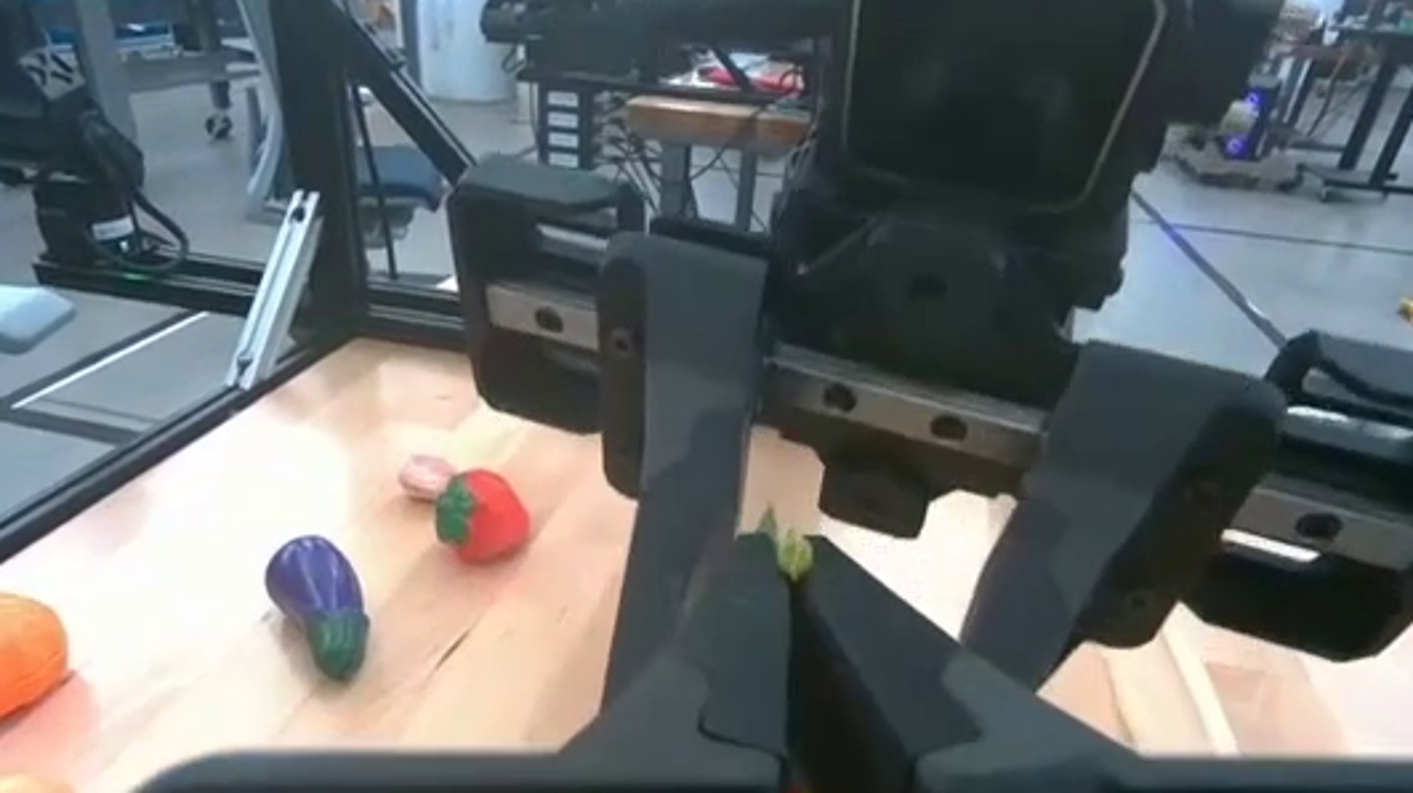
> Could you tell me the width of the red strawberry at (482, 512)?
roughly 0.044 m
